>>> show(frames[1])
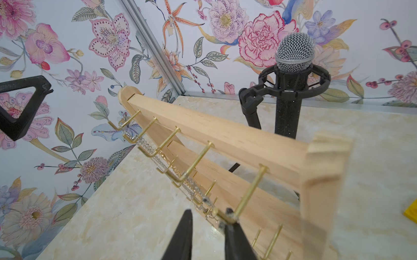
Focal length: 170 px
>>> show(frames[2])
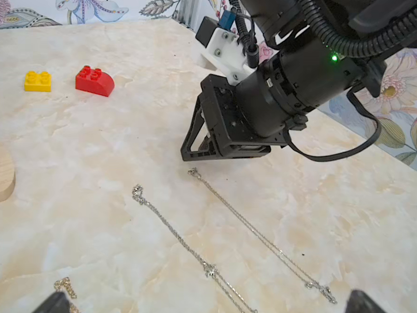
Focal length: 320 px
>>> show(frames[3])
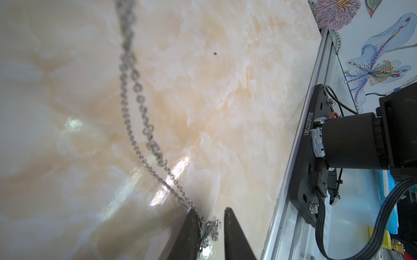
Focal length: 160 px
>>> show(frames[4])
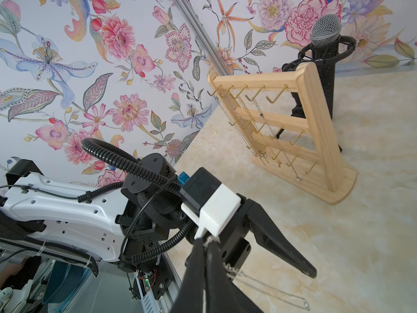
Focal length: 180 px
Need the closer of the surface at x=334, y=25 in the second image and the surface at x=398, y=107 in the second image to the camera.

The surface at x=334, y=25 in the second image.

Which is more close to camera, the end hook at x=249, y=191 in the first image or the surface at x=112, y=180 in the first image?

The end hook at x=249, y=191 in the first image.

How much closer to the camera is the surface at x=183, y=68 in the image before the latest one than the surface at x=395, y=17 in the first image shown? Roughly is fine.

164 millimeters.

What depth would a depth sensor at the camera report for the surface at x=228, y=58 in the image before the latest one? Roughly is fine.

140 millimeters.

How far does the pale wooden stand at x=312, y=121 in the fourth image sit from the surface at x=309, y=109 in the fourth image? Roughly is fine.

23 millimeters.

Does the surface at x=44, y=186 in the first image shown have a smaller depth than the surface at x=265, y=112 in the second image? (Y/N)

N.

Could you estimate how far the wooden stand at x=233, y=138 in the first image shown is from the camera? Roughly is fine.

97 millimeters.

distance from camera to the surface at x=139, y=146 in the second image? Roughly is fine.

393 millimeters.

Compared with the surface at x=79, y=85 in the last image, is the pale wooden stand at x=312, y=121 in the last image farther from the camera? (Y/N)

N.

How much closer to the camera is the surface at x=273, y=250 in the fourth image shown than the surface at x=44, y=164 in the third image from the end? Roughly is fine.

137 millimeters.

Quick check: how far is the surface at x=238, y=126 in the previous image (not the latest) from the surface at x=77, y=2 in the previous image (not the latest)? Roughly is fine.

121 millimeters.

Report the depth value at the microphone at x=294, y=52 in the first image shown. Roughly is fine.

223 millimeters.

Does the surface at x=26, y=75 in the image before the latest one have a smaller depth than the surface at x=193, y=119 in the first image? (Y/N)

Y.

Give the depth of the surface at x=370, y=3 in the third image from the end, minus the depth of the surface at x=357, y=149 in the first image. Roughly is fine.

-145 millimeters.

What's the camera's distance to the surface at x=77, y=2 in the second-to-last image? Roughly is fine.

77 millimeters.

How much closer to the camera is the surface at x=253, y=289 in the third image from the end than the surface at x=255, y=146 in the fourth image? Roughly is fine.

199 millimeters.

